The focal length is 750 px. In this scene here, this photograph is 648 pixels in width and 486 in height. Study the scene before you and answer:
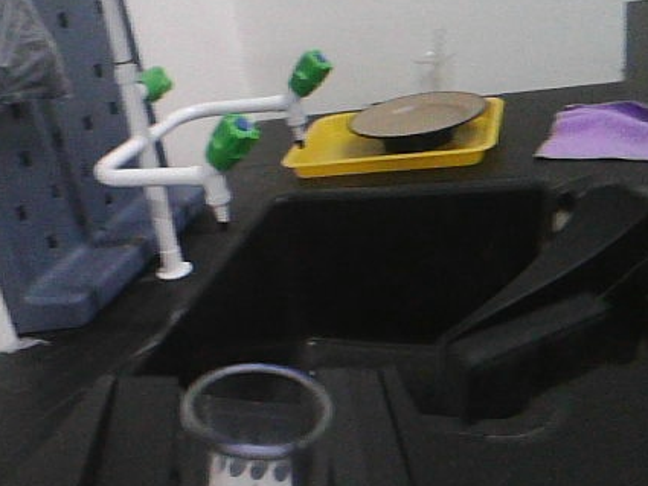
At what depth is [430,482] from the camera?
9.0cm

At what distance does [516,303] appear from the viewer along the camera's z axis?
0.26 metres

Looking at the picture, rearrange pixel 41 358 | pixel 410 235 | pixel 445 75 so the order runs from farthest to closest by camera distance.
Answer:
pixel 445 75 > pixel 410 235 > pixel 41 358

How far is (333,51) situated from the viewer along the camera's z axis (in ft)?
4.76

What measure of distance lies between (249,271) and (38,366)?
32.6cm

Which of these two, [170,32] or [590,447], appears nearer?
[590,447]

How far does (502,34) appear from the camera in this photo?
1.37 m

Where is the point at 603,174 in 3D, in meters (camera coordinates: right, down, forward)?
(0.364, -0.090, 1.034)

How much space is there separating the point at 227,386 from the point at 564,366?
16.0 cm

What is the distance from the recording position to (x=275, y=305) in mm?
1108

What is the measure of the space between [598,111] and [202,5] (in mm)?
704

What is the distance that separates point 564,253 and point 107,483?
21.2 cm

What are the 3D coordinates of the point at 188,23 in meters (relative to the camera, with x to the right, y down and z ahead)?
(-0.242, -0.392, 1.315)

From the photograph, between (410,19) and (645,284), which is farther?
(410,19)

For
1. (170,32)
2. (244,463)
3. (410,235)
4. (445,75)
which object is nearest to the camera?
(244,463)

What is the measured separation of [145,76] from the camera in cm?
88.3

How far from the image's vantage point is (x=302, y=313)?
1.18m

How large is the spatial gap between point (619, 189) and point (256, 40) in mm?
1256

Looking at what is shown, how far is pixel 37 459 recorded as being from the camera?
0.09 m

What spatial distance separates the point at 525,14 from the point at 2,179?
94.0 centimetres

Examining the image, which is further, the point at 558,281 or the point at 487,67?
the point at 487,67

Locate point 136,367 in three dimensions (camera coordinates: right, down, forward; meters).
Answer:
(-0.198, 0.133, 0.777)

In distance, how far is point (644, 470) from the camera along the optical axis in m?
0.58
